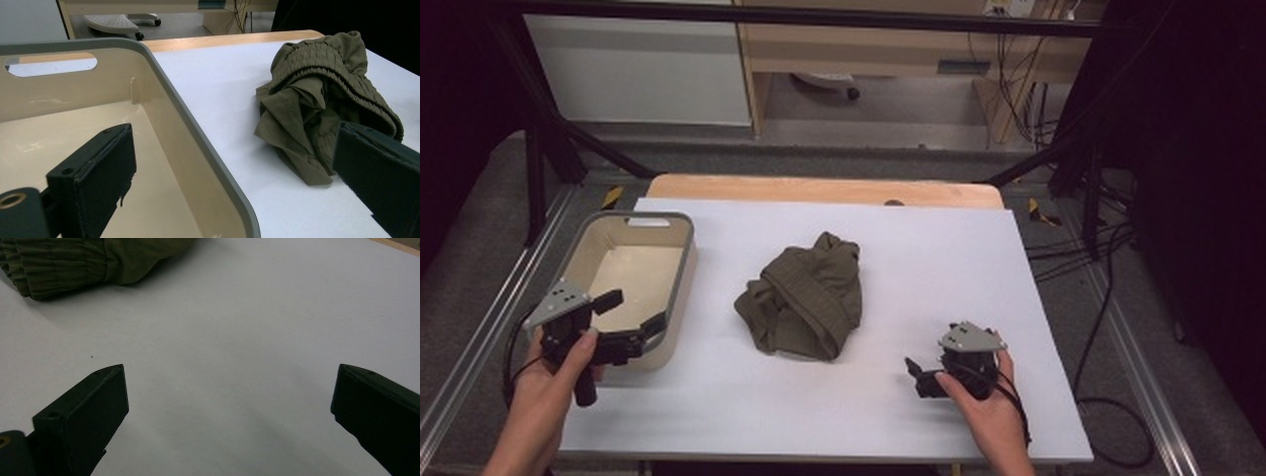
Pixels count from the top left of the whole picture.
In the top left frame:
Which is the more distant of the point at x=130, y=12 and the point at x=320, y=104? Answer: point at x=130, y=12
Can you tell me which is farther away, the point at x=113, y=192 or the point at x=350, y=66? Answer: point at x=350, y=66
The point at x=152, y=211 is how far from the camera, in cm? Answer: 20.6
What's the depth to the point at x=312, y=151, in cm? Answer: 26.6
I want to know how far the point at x=67, y=25 is from the camera. I need it in cm. Answer: 120.4
